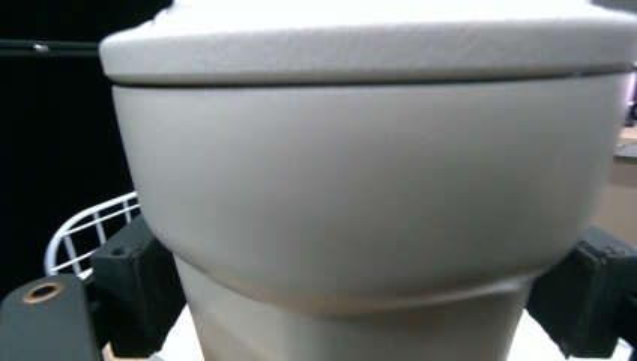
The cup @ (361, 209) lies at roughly 43 mm from the camera.
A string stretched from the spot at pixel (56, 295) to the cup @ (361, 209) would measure 63 mm.
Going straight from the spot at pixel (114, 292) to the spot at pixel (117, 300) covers 2 mm.
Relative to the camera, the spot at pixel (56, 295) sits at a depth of 63 mm.
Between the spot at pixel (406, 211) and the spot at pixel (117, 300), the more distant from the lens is the spot at pixel (117, 300).
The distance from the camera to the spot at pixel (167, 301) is 79 mm.
